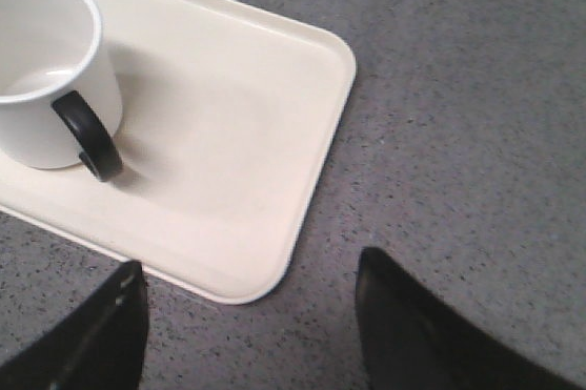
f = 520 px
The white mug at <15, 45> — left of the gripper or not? yes
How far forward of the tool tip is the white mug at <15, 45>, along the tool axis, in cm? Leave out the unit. 23.3
